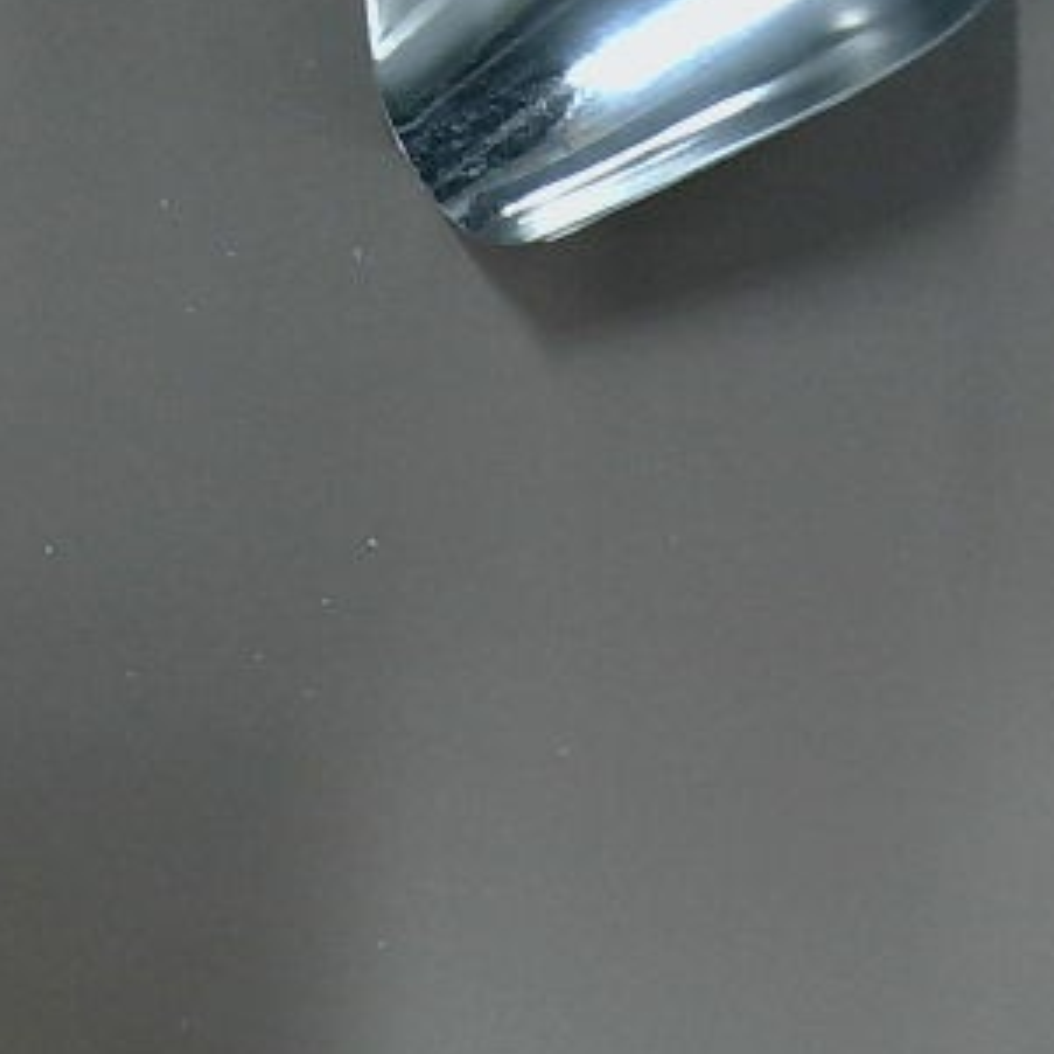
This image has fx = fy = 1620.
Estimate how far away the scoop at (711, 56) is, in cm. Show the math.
True size ≈ 11.3 cm
Endpoints: (369, 56), (926, 56)
Size in the image = 926 - 369 = 557 px
Depth = focal length · true size / size in the image = 1620 · 11.3 / 557 = 32.9 cm
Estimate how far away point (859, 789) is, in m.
0.344
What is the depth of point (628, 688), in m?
0.346
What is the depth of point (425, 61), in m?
0.332
